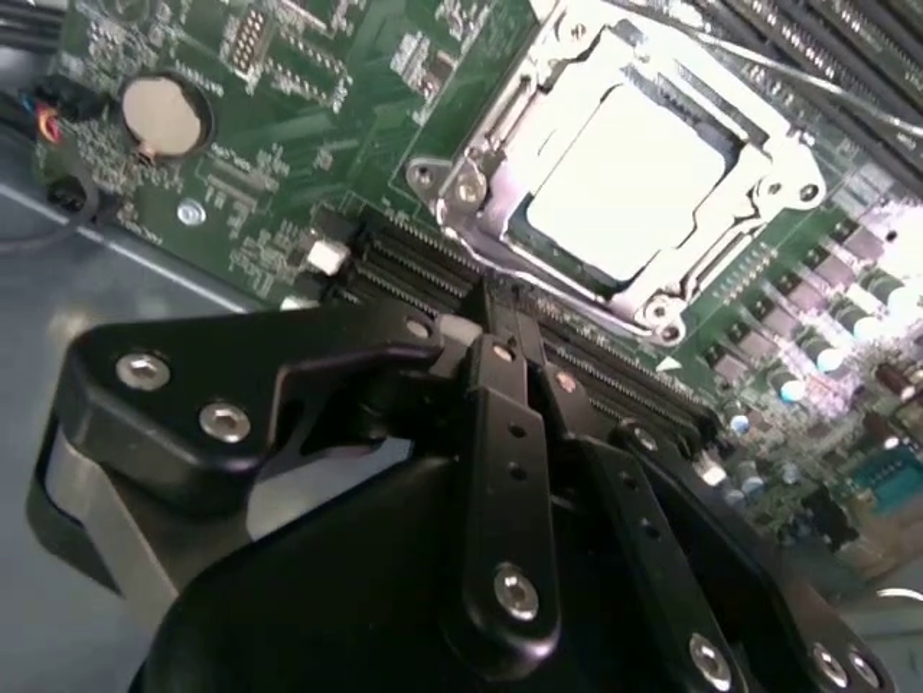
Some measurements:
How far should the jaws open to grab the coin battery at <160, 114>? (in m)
0.023 meters
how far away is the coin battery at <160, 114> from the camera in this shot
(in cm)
14.8 centimeters
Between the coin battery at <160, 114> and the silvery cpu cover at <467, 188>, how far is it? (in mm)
82 millimeters
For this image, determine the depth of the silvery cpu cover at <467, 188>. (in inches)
6.2 inches
